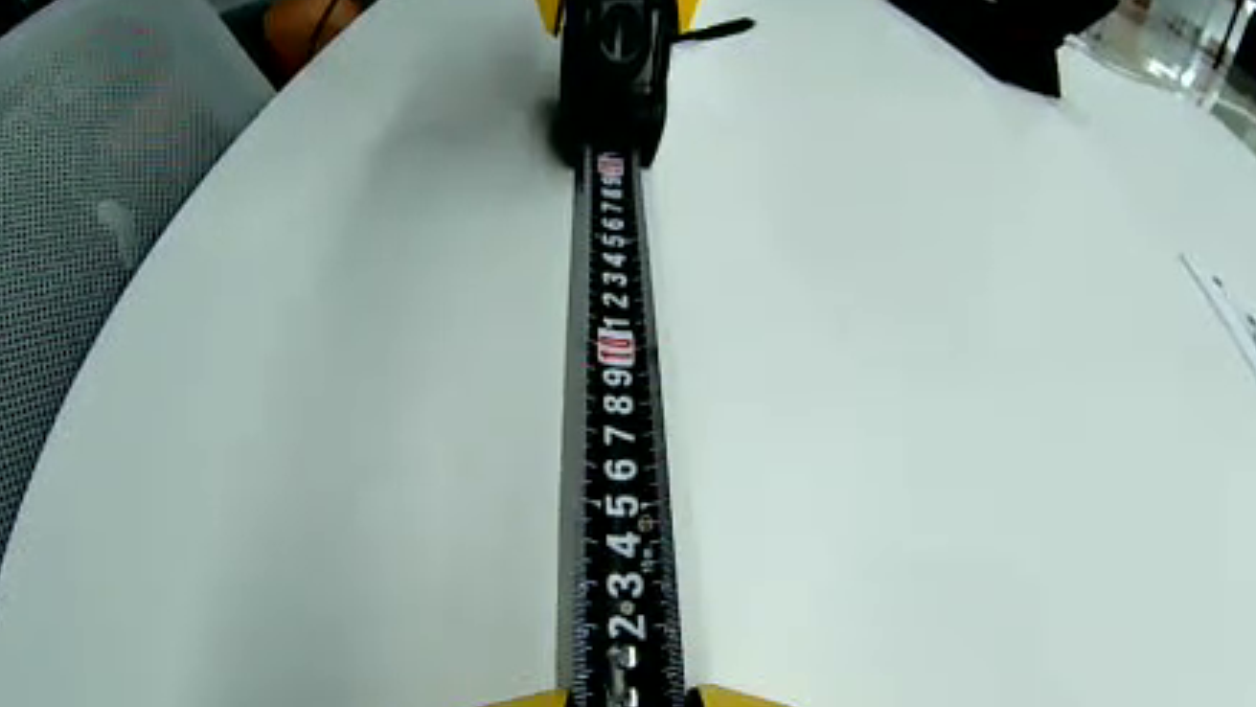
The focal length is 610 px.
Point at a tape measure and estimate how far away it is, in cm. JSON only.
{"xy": [622, 558], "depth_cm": 13.7}
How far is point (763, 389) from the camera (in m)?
0.19
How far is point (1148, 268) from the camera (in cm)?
24.8
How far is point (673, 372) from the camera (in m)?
0.19
